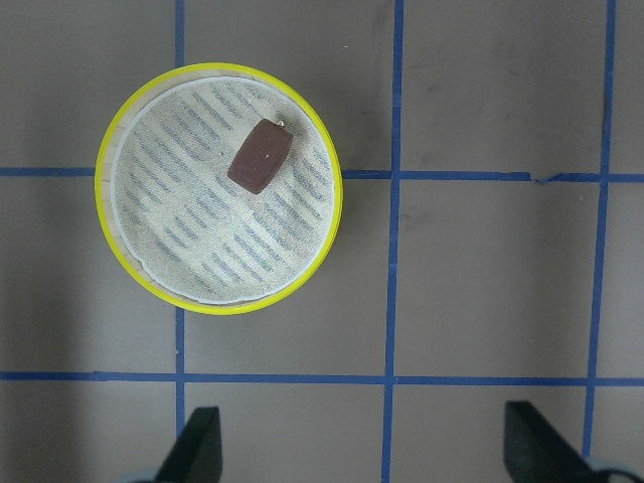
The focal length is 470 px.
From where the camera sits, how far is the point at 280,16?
513 mm

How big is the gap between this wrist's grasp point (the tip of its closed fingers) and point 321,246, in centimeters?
27.1

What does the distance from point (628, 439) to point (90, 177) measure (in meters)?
0.70

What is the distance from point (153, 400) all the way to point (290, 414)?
0.16m

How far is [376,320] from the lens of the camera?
0.54m

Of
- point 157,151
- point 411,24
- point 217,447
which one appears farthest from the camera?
point 411,24

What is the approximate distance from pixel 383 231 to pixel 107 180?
0.29 meters

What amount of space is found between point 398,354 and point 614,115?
36.6 cm

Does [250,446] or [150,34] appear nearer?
[150,34]

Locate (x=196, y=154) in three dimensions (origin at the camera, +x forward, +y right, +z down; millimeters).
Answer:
(439, -124, -79)

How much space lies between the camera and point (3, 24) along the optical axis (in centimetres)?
51.3

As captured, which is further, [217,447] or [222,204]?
[222,204]

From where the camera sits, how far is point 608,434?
552 mm

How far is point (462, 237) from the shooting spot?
53.3 centimetres

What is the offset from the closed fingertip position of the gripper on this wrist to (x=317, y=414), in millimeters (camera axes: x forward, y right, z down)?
(390, -23, 147)

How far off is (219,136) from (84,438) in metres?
0.40

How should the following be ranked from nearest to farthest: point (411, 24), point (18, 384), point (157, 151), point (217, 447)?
point (217, 447), point (157, 151), point (411, 24), point (18, 384)

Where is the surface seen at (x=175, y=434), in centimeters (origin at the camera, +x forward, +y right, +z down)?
(55.1, -18.1, 23.2)

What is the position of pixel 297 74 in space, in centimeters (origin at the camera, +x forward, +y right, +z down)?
(51.8, -3.4, -18.2)

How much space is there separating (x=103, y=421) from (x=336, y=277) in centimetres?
32.6

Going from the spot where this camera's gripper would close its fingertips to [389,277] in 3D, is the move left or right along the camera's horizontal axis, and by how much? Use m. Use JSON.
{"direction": "right", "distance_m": 0.061}

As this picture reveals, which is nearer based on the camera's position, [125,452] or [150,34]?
[150,34]

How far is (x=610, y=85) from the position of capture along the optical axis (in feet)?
1.71

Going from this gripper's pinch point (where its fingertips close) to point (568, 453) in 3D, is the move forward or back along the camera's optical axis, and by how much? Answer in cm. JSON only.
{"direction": "back", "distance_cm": 4.6}

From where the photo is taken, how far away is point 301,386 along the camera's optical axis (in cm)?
54.7

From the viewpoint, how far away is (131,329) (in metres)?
0.54

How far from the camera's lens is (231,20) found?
51.4 centimetres
